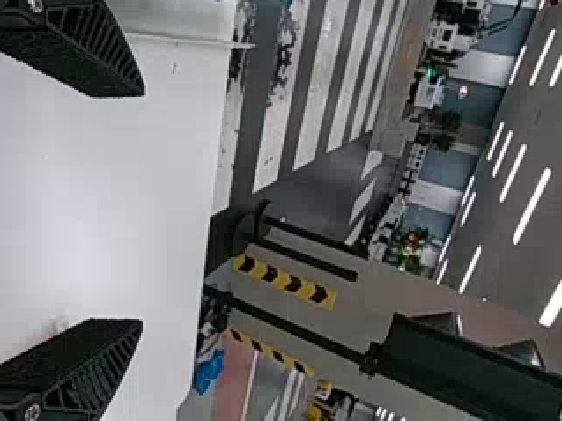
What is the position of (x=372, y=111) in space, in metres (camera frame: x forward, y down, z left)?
(5.815, -1.514, -1.403)

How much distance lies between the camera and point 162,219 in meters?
0.618

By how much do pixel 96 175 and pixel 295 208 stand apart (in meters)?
3.395

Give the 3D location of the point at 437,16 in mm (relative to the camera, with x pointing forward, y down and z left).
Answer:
(7917, -4095, -3305)

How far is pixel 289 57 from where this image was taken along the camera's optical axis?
2592 mm

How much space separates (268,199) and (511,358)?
198.3 centimetres

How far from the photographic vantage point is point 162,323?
72.2cm

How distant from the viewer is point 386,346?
174.4 cm

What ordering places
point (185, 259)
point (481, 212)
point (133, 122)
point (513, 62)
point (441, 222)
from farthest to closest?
point (441, 222) → point (513, 62) → point (481, 212) → point (185, 259) → point (133, 122)

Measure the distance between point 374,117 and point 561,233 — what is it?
3.031 metres

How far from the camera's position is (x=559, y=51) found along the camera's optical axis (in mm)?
7486

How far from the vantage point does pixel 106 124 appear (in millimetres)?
458

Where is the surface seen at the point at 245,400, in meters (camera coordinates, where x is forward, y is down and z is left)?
(4.486, 2.236, 0.413)

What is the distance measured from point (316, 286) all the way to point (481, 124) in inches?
544.67

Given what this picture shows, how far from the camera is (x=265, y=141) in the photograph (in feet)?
8.825

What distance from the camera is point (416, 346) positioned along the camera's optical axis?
1.704 metres

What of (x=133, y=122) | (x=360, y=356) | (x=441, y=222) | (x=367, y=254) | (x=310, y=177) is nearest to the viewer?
(x=133, y=122)

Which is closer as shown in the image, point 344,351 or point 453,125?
point 344,351

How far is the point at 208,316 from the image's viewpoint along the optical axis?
2.680 m

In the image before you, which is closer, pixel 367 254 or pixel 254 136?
pixel 254 136

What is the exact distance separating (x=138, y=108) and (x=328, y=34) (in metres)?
2.951

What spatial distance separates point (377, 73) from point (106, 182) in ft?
17.539
